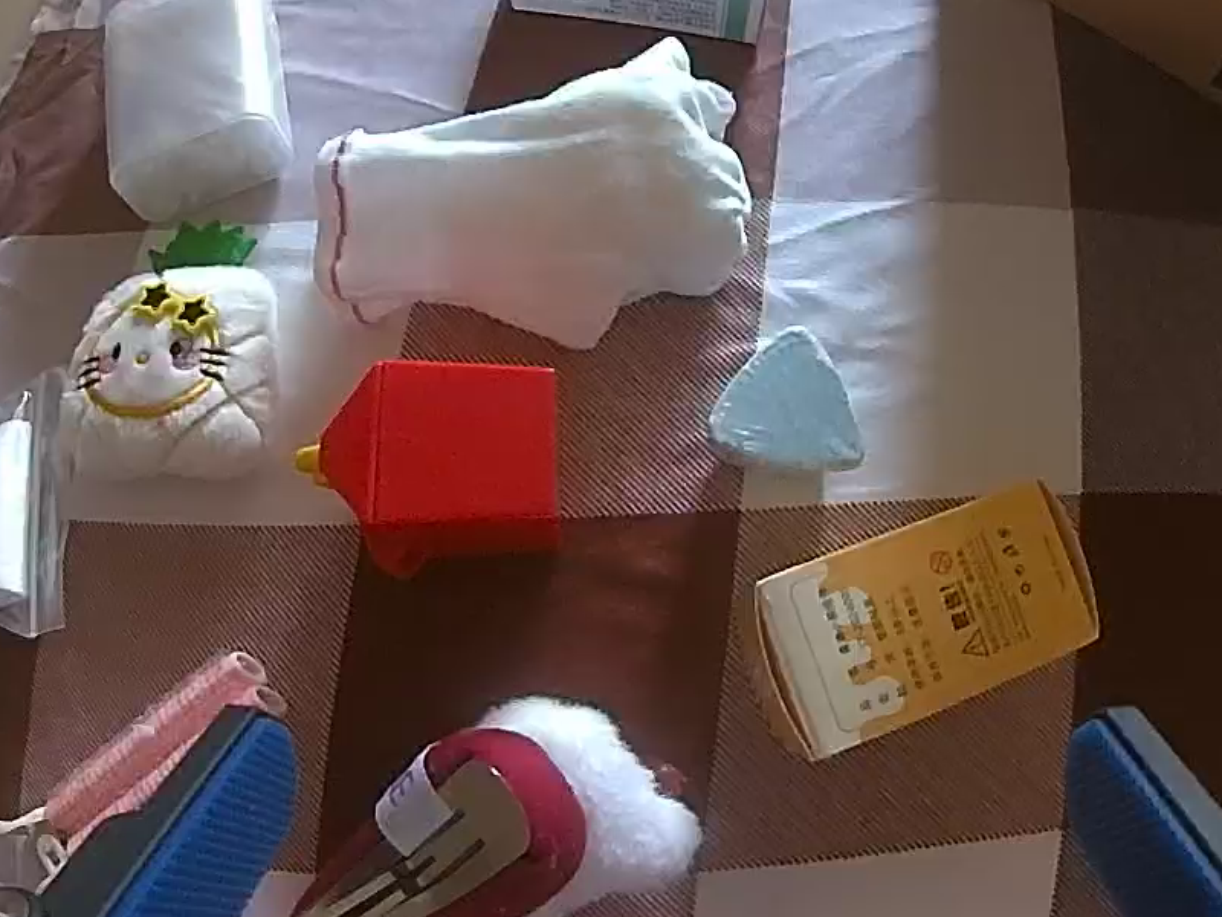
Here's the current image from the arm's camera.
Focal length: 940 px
the move from the blue triangle at (788, 410) to the red furry hair clip at (468, 845) in camera left/right, up/down, forward/back? I need it in mm. Positive means right and down and forward.
-78, +101, -56
right or left: where does the yellow box at (926, 616) have to go to get to the red box at (452, 463)?
left
Is the blue triangle small enough across to fit between gripper fingers set to 30 mm?
Nope.
Which way does the yellow box at (926, 616) have to go in the picture to reach the red box at (452, 463)? Up or down?
up
